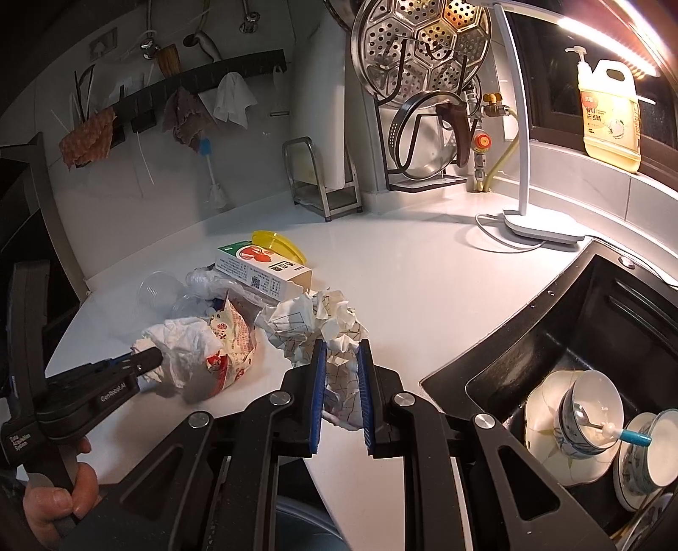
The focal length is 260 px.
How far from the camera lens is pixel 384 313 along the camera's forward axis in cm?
24.5

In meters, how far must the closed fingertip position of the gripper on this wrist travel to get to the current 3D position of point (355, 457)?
0.07

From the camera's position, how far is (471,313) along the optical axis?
222mm

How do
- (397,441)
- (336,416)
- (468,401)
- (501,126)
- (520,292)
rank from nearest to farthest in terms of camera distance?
(397,441) < (336,416) < (468,401) < (520,292) < (501,126)

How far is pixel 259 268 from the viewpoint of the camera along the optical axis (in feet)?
0.81

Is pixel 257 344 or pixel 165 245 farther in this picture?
pixel 165 245

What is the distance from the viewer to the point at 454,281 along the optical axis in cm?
26.6

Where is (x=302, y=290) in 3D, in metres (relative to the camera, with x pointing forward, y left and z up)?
(0.263, 0.039, -0.001)

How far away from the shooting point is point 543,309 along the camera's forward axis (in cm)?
20.3

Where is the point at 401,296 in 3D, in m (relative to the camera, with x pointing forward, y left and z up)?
(0.262, -0.062, -0.007)

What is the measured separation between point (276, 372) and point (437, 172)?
0.47 metres

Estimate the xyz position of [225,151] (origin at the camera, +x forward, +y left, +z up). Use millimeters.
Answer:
(520, 277, 333)

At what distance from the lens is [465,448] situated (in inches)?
2.38

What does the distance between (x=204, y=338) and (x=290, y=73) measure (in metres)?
0.59

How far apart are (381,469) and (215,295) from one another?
0.23 meters

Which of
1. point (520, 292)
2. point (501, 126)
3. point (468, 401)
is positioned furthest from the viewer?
point (501, 126)

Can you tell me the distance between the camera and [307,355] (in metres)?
0.13

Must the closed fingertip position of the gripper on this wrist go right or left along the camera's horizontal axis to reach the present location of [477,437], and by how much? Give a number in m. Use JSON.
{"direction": "right", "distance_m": 0.037}

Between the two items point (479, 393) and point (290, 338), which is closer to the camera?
point (290, 338)

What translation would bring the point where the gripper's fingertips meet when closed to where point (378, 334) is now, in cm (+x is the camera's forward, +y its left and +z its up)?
(9.3, -3.2, -0.3)

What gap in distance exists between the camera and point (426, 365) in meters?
0.19

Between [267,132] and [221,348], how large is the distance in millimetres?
556

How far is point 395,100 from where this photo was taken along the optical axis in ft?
1.12

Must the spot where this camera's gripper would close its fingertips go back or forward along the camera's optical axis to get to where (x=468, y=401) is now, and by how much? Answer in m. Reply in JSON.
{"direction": "forward", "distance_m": 0.022}

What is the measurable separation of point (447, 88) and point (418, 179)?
0.20 metres

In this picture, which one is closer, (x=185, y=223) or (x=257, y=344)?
(x=257, y=344)

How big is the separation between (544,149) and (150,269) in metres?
0.93
